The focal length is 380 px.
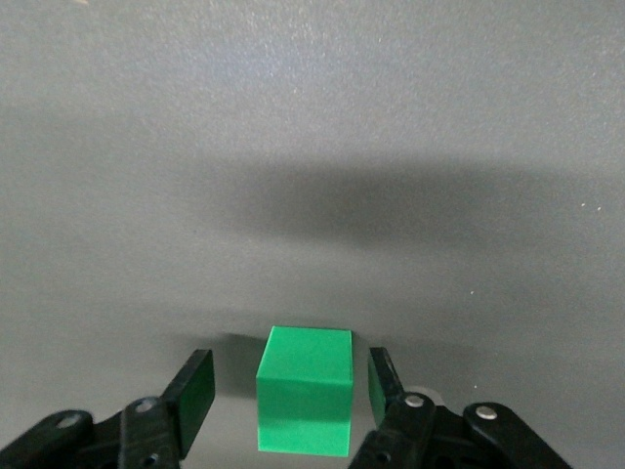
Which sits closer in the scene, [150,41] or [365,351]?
[150,41]

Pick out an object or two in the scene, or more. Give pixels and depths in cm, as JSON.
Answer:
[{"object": "green cube", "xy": [305, 403], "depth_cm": 13.6}]

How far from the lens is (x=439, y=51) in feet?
0.416

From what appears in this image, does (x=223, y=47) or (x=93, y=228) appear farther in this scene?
(x=93, y=228)

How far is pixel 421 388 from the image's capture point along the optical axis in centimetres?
16.8

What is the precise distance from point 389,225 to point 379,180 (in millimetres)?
18

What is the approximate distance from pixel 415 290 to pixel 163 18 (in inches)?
5.39

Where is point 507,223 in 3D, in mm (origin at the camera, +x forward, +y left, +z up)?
(143, -73, 6)

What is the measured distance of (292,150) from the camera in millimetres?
140

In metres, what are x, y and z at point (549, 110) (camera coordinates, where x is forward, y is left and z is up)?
(0.130, -0.081, 0.044)

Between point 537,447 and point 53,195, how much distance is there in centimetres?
18.4

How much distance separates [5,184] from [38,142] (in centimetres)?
2.4

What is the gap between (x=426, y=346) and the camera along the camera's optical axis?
0.530 ft

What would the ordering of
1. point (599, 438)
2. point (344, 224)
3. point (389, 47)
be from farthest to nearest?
1. point (599, 438)
2. point (344, 224)
3. point (389, 47)

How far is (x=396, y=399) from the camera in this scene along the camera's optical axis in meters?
0.116

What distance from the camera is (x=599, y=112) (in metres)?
0.129

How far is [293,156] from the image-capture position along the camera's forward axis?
0.141 m

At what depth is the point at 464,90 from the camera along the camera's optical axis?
130 mm
